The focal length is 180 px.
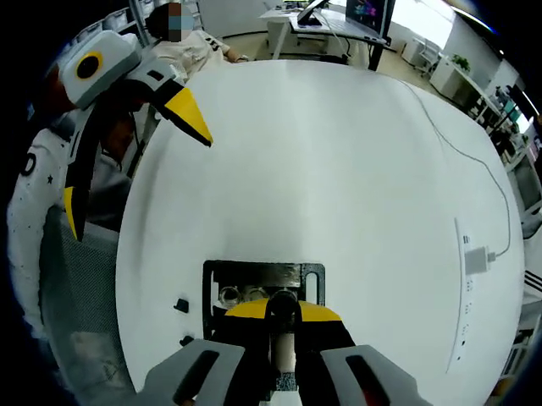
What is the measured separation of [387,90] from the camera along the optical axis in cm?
30.3

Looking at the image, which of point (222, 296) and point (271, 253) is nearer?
point (222, 296)

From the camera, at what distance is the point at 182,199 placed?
8.78 inches

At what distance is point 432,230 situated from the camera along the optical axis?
0.195 metres

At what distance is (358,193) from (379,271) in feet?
0.340

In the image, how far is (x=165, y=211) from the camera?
0.218 metres

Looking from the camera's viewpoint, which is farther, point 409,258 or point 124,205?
point 124,205

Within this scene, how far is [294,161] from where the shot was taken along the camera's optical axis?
23.4 centimetres

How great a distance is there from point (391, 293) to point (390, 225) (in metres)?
0.087

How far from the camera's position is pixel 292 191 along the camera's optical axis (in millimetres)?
220

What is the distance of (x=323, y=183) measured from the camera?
22.2 cm

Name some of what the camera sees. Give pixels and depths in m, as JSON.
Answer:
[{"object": "stopper", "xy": [283, 303], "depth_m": 0.118}]

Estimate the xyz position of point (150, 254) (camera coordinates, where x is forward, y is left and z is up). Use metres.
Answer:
(0.199, 0.178, -0.055)

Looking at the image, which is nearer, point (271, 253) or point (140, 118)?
point (271, 253)

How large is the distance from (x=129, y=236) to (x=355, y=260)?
32.2cm

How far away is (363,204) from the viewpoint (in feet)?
0.694

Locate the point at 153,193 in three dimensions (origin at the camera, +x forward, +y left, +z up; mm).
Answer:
(229, 194, 33)

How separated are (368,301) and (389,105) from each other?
0.382 metres
